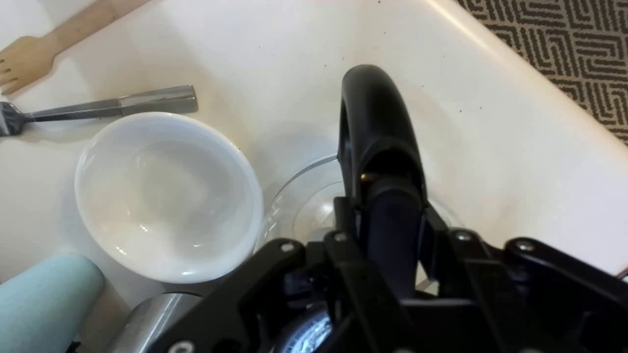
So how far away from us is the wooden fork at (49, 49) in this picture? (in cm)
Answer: It's about 25.7 centimeters away.
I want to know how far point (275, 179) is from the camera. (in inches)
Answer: Depth: 11.5 inches.
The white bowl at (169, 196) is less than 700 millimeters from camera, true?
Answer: Yes.
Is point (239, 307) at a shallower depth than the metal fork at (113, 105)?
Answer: Yes.
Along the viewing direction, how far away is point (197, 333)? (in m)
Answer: Point (197, 333) sits about 0.083 meters away.
